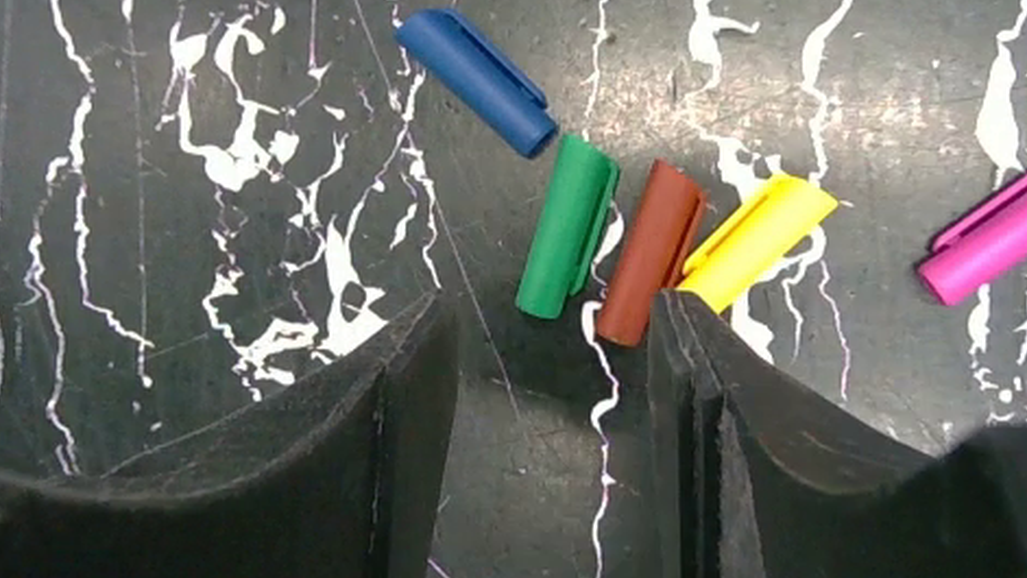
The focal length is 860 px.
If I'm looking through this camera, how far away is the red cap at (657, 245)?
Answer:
About 194 mm
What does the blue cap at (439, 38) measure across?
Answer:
About 15 mm
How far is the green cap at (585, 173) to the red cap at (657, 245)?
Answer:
About 23 mm
